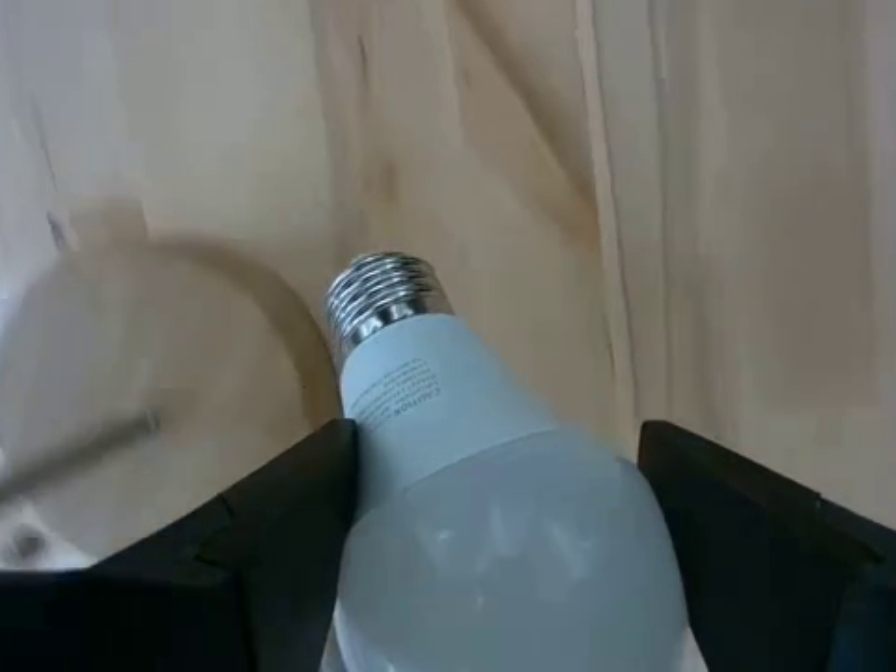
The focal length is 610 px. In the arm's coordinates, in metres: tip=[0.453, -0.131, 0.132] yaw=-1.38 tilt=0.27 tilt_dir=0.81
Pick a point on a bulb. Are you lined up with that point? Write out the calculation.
Bulb: pixel (508, 566)
Where the gripper would land: (501, 446)
Gap right in the picture ≈ 0.003 m
Gap up in the picture ≈ -0.009 m
Picture right, in the arm's axes = (cos(yaw), sin(yaw)) = (cos(-1.38), sin(-1.38)) = (0.190, -0.982)
Picture up, in the arm's axes = (-sin(yaw), cos(yaw)) = (0.982, 0.190)
Move = gap right × picture right + gap up × picture up = 0.003 × (0.190, -0.982) + (-0.009) × (0.982, 0.190) = (-0.008, -0.005) m
Target = tip + move = (0.453, -0.131) + (-0.008, -0.005) = (0.445, -0.136) m
Distance to move = √((-0.008)² + (-0.005)²) = 0.009 m
Lined up (within 0.02 m)? 0.009 < 0.02, so yes
